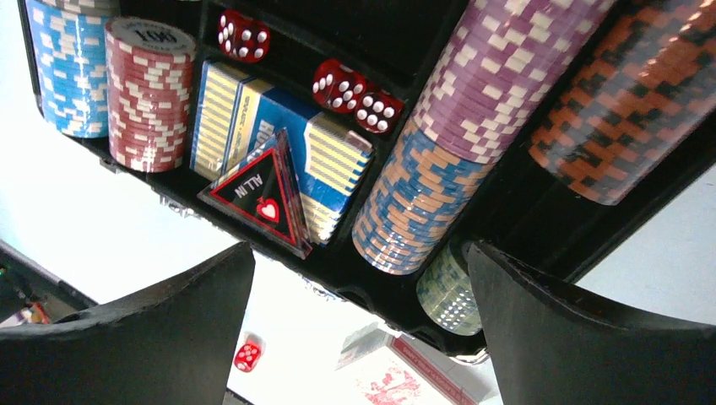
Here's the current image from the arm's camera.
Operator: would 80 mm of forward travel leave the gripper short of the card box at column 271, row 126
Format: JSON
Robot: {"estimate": false}
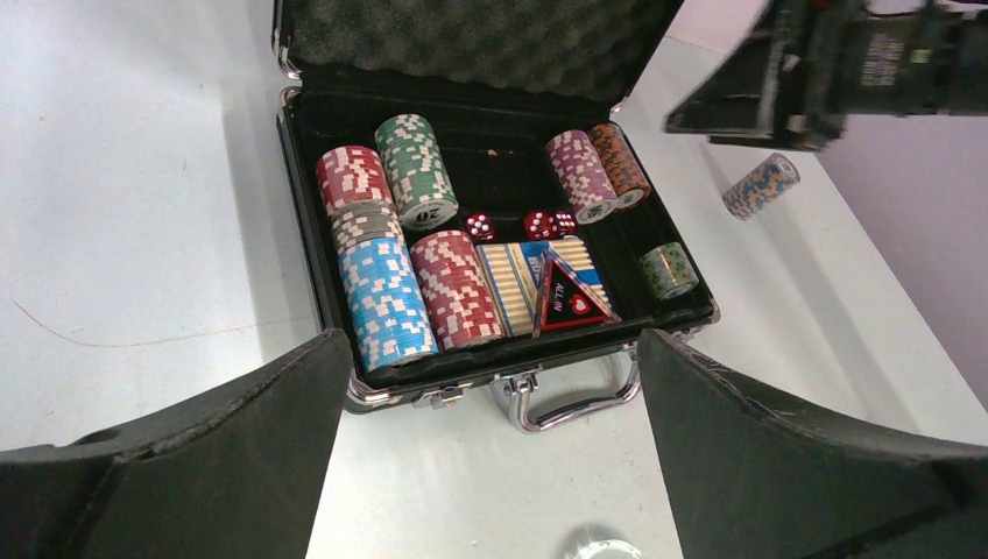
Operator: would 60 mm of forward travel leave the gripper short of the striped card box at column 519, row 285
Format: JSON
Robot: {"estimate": true}
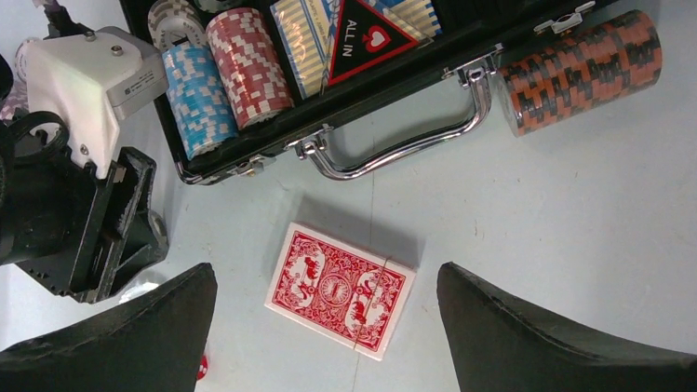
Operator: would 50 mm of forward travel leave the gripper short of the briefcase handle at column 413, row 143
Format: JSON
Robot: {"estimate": true}
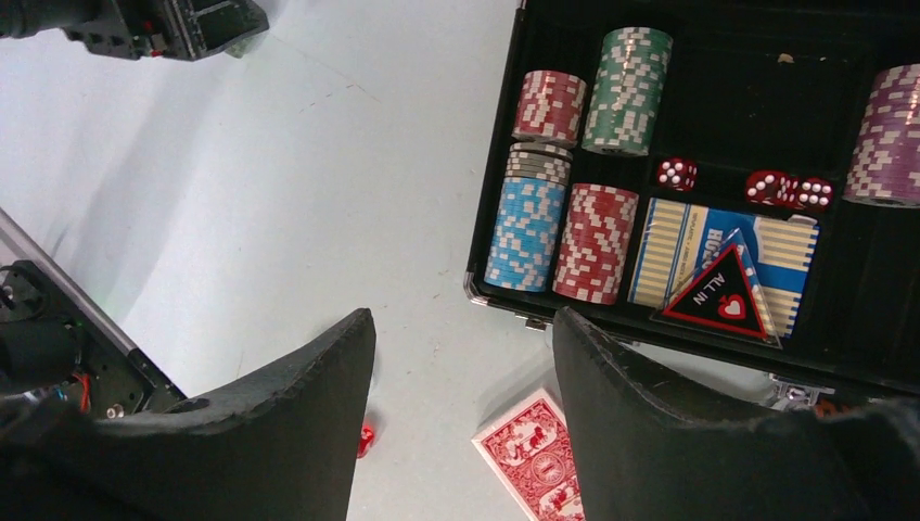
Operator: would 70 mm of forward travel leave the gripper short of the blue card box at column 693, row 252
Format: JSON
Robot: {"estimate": true}
